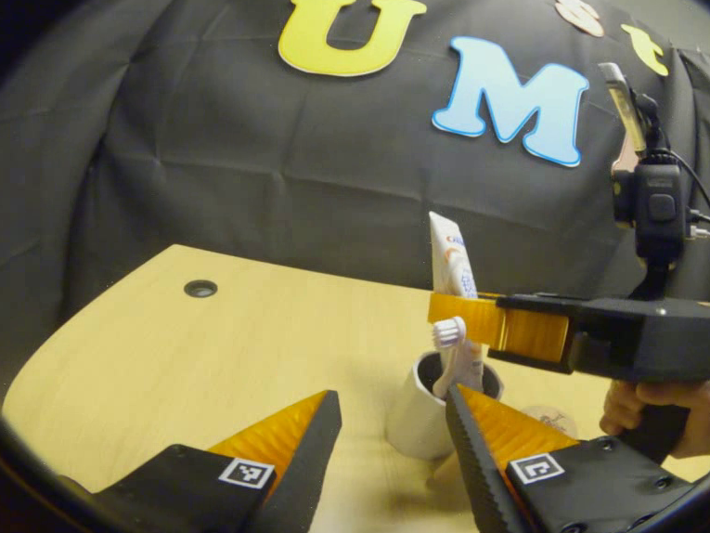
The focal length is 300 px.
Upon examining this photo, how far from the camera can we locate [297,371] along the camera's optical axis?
0.343m

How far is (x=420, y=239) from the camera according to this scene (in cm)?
68.0

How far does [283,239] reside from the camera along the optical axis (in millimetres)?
700

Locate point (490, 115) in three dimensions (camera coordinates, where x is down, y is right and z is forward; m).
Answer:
(-0.410, 0.314, 0.568)

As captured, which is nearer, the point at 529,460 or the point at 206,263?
the point at 529,460

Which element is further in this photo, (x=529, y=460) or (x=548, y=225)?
(x=548, y=225)

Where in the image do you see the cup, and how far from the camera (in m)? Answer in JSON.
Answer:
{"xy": [429, 422], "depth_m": 0.215}

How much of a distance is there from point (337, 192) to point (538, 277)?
58.1cm

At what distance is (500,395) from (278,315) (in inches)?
13.64

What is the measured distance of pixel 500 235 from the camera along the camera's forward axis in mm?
662

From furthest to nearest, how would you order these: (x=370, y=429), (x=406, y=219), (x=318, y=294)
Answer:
(x=406, y=219)
(x=318, y=294)
(x=370, y=429)

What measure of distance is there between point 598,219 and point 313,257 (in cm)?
76.2

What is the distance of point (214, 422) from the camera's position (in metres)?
0.241

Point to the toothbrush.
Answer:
(448,353)

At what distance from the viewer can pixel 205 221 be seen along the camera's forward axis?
69.5 cm

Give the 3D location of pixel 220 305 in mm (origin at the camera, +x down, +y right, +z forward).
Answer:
(71, -221, 447)

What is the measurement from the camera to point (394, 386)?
34.6cm

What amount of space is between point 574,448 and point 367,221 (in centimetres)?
64.7

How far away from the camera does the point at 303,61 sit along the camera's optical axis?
54.8 centimetres
